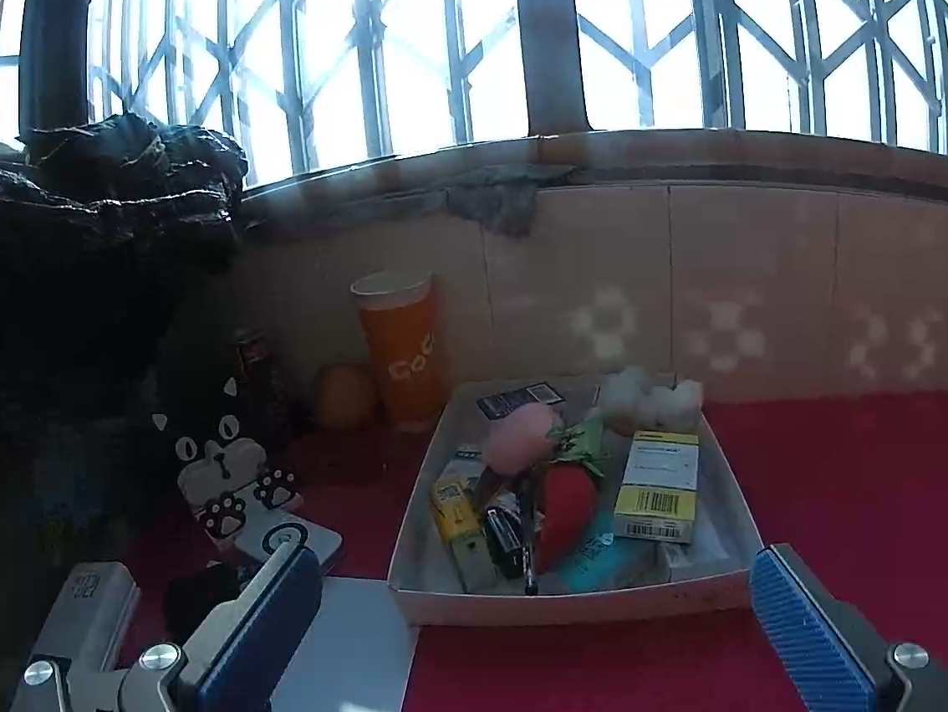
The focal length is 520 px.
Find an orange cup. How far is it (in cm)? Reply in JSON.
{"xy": [395, 302], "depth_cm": 48.1}
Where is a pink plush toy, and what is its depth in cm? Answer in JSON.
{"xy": [521, 442], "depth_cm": 42.3}
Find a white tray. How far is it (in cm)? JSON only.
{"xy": [427, 593], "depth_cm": 30.3}
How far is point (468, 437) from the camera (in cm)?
52.8
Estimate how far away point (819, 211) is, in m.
0.477
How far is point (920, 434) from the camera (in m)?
0.463
